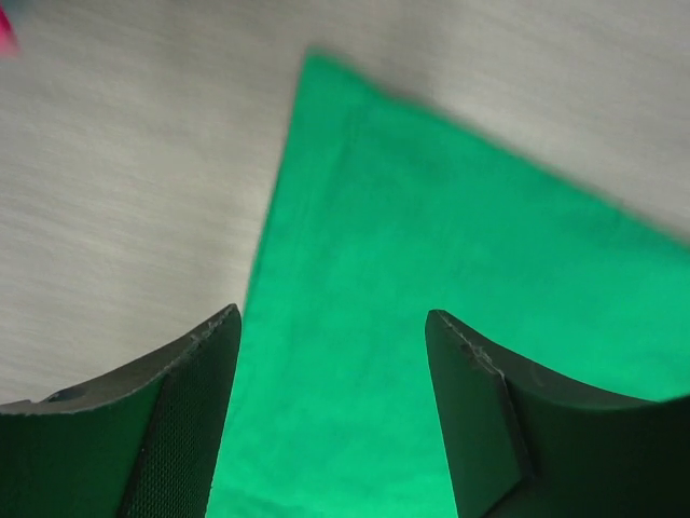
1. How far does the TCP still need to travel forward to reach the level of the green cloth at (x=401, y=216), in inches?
Roughly 3.7 in.
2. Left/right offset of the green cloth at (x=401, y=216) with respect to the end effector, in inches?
Right 1.4 in.
